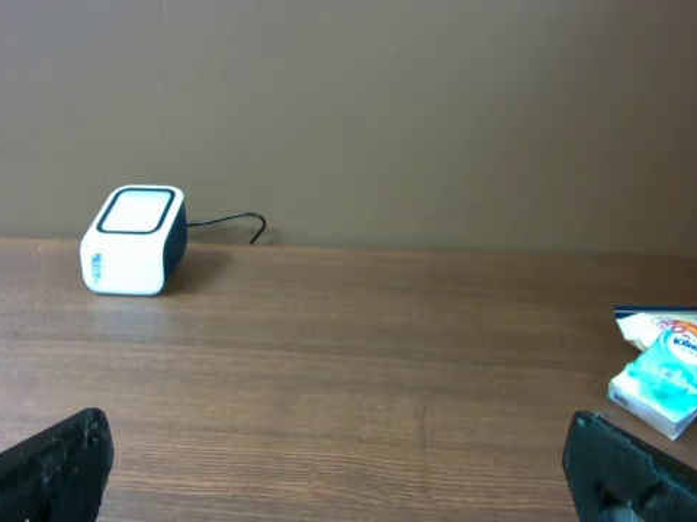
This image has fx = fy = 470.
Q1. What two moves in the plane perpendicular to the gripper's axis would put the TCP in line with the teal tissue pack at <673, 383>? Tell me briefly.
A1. Go 247 mm to the right and 156 mm down.

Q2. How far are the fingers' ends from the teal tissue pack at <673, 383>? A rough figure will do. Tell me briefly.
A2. I'd put it at 358 mm.

